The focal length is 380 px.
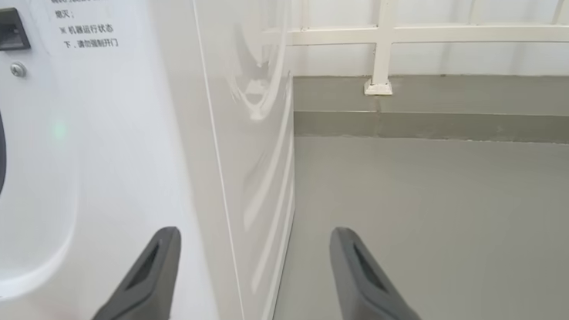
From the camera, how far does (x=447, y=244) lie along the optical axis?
0.729 metres

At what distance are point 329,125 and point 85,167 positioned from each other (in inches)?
36.29

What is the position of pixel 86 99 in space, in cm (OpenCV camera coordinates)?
(-10.8, -3.3, 20.0)

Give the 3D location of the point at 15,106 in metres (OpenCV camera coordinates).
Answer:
(-0.176, -0.036, 0.233)

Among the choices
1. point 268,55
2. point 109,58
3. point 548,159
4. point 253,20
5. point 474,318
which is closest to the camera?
point 109,58

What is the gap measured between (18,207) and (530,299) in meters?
0.715

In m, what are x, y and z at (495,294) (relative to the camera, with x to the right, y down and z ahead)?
(0.341, 0.220, 0.624)

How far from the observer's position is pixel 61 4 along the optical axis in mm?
175

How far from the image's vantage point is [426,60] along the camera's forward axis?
48.96 inches

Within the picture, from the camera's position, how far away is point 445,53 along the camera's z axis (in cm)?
122.9

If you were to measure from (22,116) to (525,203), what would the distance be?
90.4 cm

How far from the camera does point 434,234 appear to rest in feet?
2.471

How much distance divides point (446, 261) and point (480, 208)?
18.6 cm

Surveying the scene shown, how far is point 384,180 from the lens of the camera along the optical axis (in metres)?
0.920

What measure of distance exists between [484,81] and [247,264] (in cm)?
108.2

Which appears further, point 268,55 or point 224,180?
point 268,55

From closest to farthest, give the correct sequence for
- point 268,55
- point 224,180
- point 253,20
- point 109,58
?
1. point 109,58
2. point 224,180
3. point 253,20
4. point 268,55

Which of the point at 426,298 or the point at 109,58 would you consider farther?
the point at 426,298

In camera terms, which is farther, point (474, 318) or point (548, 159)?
point (548, 159)

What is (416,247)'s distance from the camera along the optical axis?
2.375ft

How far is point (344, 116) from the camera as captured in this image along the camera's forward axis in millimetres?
1088

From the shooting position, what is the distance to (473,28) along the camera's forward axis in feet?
3.589

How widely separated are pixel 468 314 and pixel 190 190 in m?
0.549
